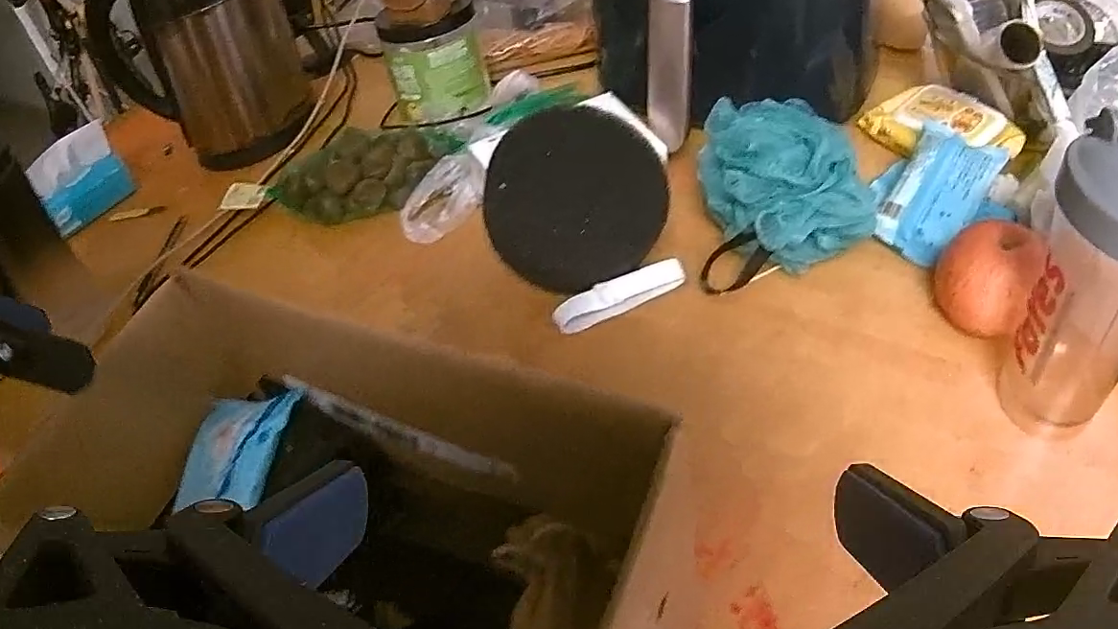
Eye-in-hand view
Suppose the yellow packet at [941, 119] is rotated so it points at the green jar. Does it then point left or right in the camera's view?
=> Left
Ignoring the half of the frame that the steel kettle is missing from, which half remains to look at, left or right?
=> Left
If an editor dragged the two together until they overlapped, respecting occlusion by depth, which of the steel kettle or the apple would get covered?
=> The steel kettle
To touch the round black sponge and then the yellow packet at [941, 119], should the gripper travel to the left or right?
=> Right
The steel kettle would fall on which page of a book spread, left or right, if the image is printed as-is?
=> Left
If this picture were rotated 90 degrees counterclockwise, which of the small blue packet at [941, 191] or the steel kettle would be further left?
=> The steel kettle
